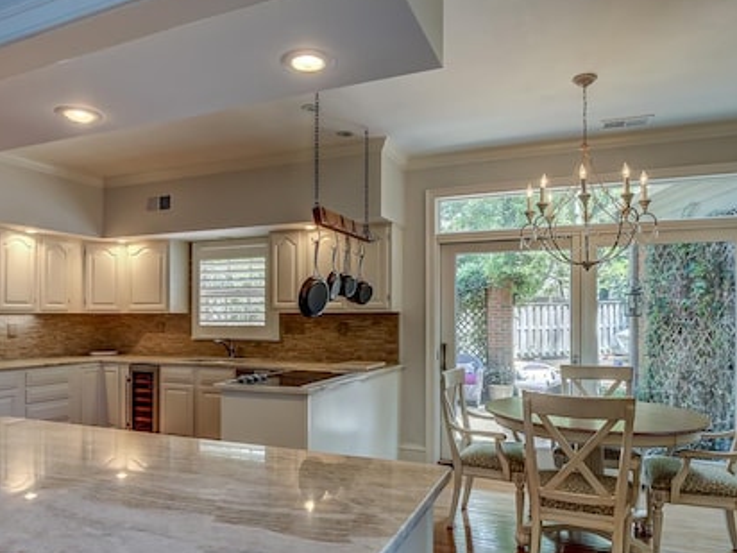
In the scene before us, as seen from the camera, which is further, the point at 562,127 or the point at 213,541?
the point at 562,127

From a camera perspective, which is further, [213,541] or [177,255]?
[177,255]

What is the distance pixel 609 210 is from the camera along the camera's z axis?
4450 millimetres

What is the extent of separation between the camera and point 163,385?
485 cm

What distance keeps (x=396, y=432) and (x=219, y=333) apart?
1945 mm

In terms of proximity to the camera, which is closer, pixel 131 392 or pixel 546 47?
pixel 546 47

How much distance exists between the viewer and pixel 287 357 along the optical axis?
5039 millimetres

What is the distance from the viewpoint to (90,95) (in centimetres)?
202

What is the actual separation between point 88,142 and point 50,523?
12.7ft

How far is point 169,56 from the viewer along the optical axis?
1743mm

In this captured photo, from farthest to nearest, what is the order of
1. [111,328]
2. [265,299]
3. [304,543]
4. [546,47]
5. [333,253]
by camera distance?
[111,328] > [265,299] > [333,253] > [546,47] > [304,543]

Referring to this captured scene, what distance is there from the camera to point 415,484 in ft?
4.52

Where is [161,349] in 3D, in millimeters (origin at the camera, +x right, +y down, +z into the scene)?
(-2201, 783, 5590)

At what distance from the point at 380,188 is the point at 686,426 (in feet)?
8.59

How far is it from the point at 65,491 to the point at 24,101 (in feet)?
5.08

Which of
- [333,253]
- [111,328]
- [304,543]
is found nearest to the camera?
[304,543]

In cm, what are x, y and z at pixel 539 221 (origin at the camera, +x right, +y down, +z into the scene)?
(140, -45, 456)

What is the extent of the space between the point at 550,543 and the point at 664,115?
299cm

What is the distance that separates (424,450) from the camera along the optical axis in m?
4.73

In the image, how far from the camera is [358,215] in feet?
14.3

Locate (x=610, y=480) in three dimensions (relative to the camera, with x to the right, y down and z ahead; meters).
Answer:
(1.27, 1.08, 2.87)

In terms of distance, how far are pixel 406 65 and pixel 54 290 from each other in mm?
4451

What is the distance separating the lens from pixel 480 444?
3.56 metres
